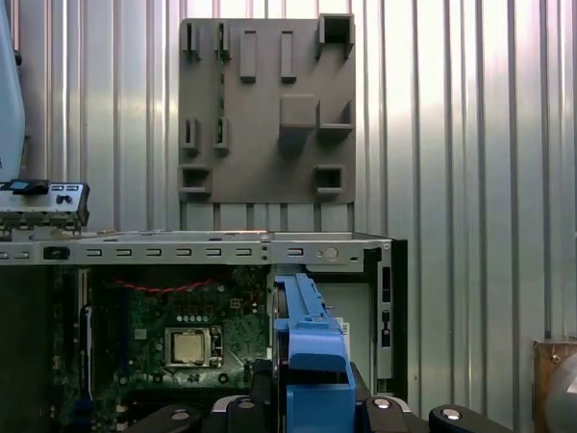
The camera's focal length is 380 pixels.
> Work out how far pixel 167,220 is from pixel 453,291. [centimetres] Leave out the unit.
35.1
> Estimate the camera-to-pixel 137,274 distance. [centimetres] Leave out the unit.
28.6
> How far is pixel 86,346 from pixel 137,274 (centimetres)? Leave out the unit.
13.4
